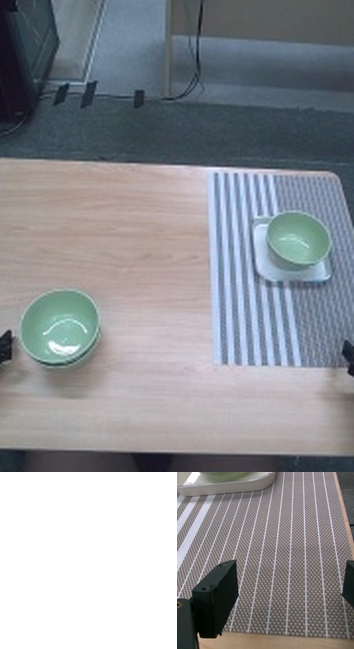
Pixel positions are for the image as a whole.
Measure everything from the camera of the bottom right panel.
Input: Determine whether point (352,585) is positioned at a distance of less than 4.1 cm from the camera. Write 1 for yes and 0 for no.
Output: 0
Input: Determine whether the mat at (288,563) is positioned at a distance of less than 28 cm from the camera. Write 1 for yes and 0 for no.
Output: 1
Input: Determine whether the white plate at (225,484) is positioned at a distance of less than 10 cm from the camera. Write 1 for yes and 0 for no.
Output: 0
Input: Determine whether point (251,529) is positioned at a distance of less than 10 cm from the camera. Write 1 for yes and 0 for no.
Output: 0
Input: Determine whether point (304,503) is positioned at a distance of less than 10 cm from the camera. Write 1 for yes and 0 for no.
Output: 0
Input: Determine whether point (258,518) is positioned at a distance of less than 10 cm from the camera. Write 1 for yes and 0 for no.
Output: 0
